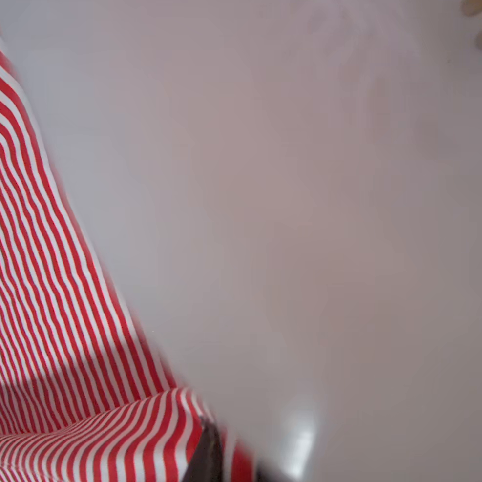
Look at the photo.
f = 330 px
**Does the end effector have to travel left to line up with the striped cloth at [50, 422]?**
Yes

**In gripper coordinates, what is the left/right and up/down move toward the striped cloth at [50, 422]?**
Left by 13.1 centimeters and down by 10.7 centimeters

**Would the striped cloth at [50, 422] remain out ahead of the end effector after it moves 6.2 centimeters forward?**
Yes

